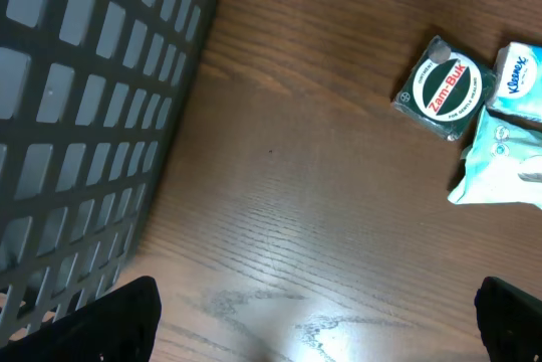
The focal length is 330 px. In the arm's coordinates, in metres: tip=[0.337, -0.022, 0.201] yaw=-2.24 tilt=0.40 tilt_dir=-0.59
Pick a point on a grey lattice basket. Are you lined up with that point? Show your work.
Grey lattice basket: at (94, 58)
Spot straight below the gripper: (321, 204)
Offset right in the picture ~ -0.107 m
Offset up in the picture ~ 0.089 m
Picture right, in the arm's axes = (cos(yaw), sin(yaw)) = (cos(-2.24), sin(-2.24)) = (-0.620, -0.784)
Picture up, in the arm's axes = (-sin(yaw), cos(yaw)) = (0.784, -0.620)
Move = offset right * picture right + offset up * picture up = -0.107 * (-0.620, -0.784) + 0.089 * (0.784, -0.620) = (0.136, 0.029) m
Target = tip + move = (0.337, -0.022) + (0.136, 0.029) = (0.473, 0.007) m
Distance to move = sqrt(0.136**2 + 0.029**2) = 0.139 m
Lined up (within 0.02 m)? 0.139 >= 0.02, so no
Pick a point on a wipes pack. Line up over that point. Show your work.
Wipes pack: at (534, 167)
Spot straight below the gripper: (321, 204)
Offset right in the picture ~ 0.171 m
Offset up in the picture ~ 0.037 m
Picture right, in the arm's axes = (cos(yaw), sin(yaw)) = (cos(-2.24), sin(-2.24)) = (-0.620, -0.784)
Picture up, in the arm's axes = (-sin(yaw), cos(yaw)) = (0.784, -0.620)
Move = offset right * picture right + offset up * picture up = 0.171 * (-0.620, -0.784) + 0.037 * (0.784, -0.620) = (-0.077, -0.157) m
Target = tip + move = (0.337, -0.022) + (-0.077, -0.157) = (0.260, -0.179) m
Distance to move = sqrt((-0.077)**2 + (-0.157)**2) = 0.175 m
Lined up before moving (within 0.02 m)? 0.175 >= 0.02, so no
